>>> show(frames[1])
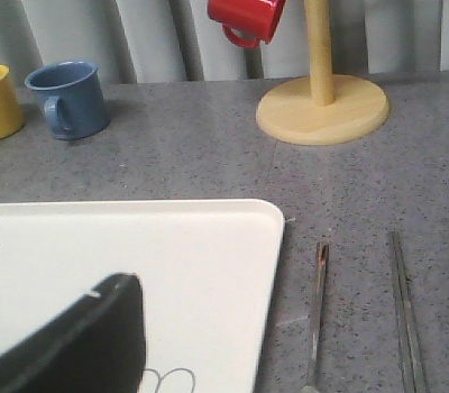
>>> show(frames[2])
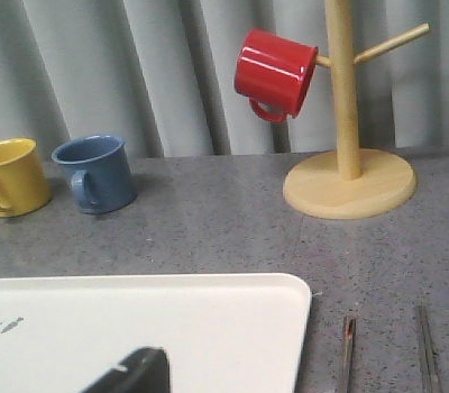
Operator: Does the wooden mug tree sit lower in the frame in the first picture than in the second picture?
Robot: no
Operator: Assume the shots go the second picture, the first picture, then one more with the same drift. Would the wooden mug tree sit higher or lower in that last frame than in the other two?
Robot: higher
